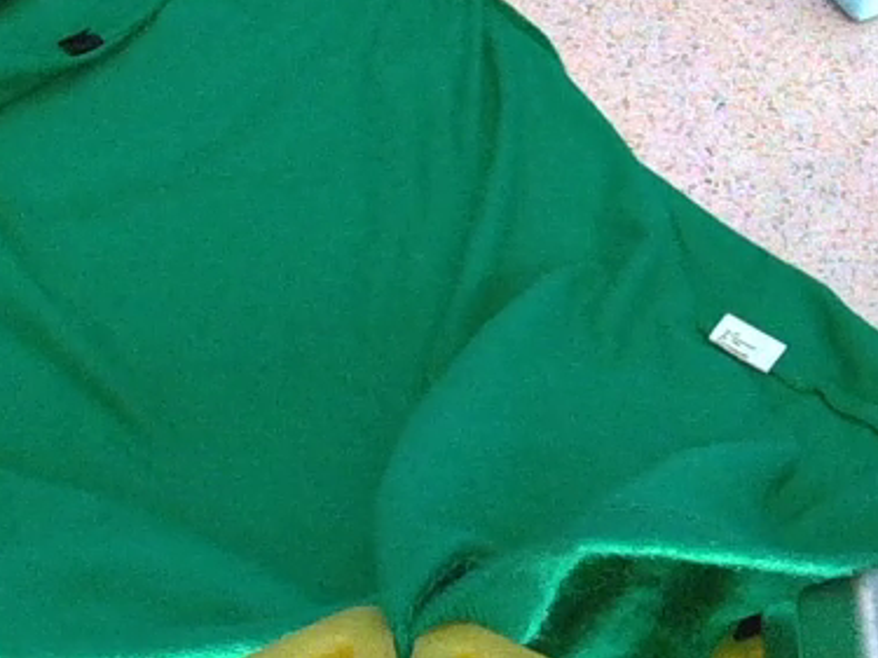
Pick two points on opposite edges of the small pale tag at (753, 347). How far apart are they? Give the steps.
Physical size ≈ 2.5 cm
Edges: (716, 326), (775, 359)
Size in pixels = sqrt((775 - 716)^2 + (359 - 326)^2) = 68 px
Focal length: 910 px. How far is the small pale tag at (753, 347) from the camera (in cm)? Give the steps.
Distance from the camera = focal length * physical size / size in pixels = 910 * 2.5 / 68 = 33.5 cm
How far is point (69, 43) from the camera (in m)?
0.396
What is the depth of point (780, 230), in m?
0.386
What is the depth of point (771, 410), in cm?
34.1
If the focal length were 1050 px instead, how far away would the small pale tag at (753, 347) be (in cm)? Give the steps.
Distance from the camera = focal length * physical size / size in pixels = 1050 * 2.5 / 68 = 38.6 cm
